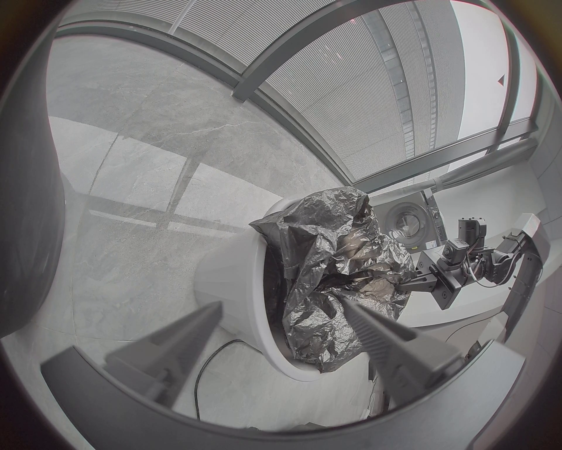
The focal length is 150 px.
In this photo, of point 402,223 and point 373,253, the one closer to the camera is point 373,253.
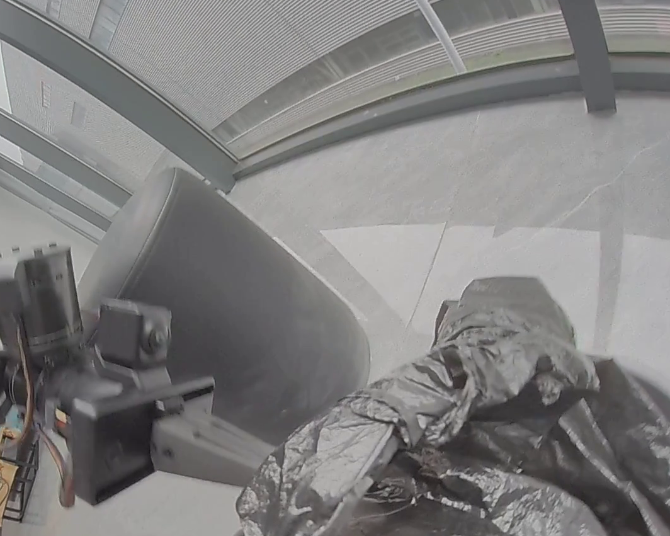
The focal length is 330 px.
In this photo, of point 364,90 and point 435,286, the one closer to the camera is point 435,286.
